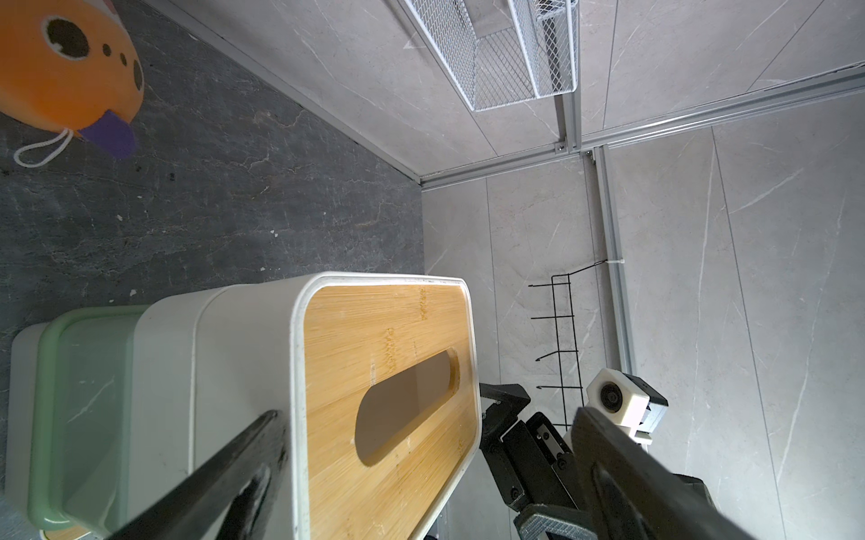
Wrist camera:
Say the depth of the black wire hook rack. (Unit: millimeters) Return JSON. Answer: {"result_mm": 756}
